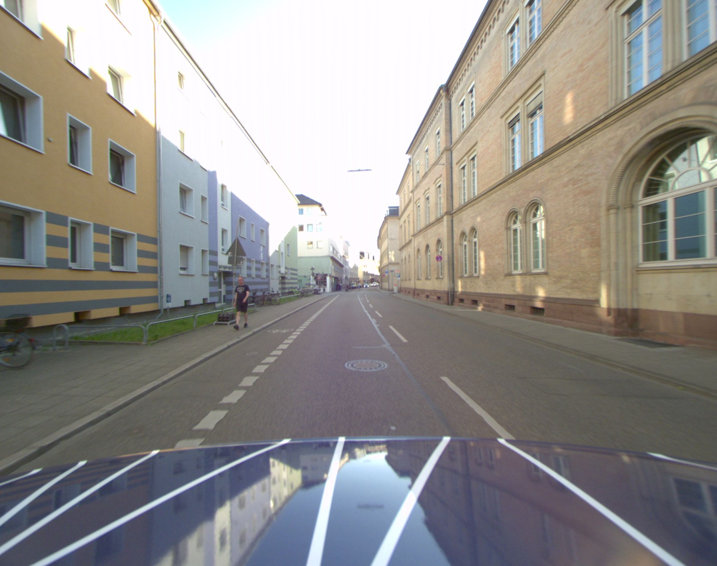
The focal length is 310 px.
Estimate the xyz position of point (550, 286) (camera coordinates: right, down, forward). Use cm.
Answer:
(660, 10, 1110)

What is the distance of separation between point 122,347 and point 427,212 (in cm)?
2268

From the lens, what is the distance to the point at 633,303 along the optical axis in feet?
27.3

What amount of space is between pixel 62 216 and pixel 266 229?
18.7m

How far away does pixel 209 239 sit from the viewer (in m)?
15.9

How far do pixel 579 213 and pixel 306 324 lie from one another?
1004 cm

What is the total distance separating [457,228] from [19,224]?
1898 centimetres

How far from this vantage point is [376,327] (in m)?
10.8

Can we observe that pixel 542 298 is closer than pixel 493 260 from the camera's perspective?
Yes

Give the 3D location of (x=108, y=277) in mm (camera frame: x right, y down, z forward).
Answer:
(-7758, -176, 9178)

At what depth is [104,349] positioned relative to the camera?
7.06 metres

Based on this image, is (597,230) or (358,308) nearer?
(597,230)

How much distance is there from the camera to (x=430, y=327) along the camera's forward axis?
1106cm

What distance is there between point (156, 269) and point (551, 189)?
14634mm

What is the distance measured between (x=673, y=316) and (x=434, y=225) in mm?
16435

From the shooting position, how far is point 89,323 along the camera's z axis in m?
8.44

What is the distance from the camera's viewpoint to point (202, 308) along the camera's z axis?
15.6 m

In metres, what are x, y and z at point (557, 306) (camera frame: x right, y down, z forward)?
(6.54, 0.78, 10.61)

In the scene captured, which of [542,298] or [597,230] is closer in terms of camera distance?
[597,230]

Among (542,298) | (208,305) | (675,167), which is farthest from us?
(208,305)

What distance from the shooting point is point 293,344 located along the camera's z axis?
8.48 m

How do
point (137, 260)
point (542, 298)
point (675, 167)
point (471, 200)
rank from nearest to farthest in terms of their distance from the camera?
point (675, 167) < point (137, 260) < point (542, 298) < point (471, 200)

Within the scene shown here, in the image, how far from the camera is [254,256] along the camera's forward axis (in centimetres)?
2307
